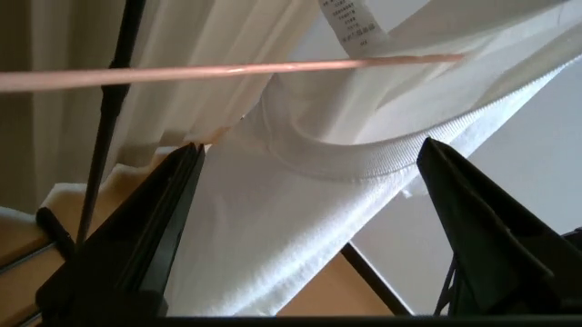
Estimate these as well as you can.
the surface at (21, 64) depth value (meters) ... 0.513
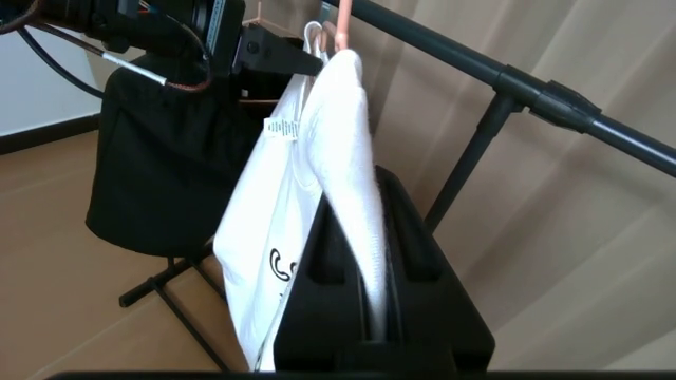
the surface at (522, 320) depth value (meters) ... 0.705
